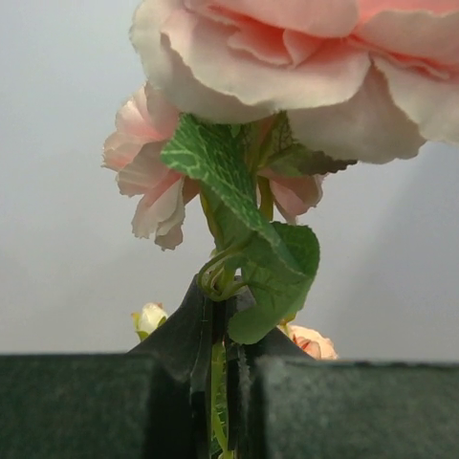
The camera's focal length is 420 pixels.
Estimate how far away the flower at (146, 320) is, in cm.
28.4
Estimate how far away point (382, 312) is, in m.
0.710
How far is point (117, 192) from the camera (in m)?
0.705
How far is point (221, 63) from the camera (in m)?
0.068
